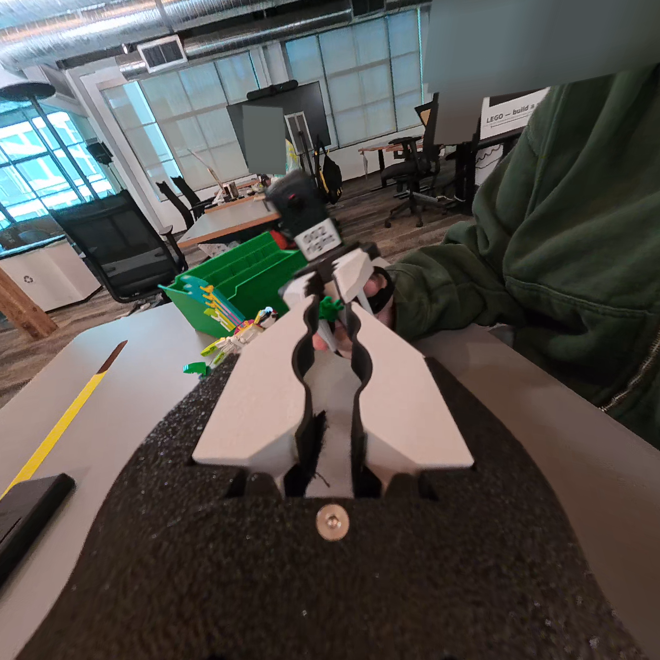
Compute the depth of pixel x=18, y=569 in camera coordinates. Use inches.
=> 9.5 inches.
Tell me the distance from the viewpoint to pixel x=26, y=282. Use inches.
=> 133.0 inches.
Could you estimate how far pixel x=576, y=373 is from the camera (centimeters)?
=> 26.6 centimeters.
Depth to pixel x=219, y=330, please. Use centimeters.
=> 47.2 centimeters.
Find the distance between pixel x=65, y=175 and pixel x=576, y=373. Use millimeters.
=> 6776 millimeters.
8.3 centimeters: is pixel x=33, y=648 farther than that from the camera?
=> No.
